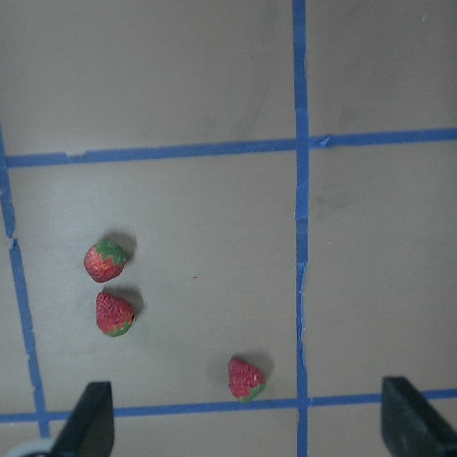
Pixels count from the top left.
[request] Work out how far the gripper fingertips are from the strawberry near (246, 378).
[A] 9.0 inches [B] 5.4 inches
[reply] A
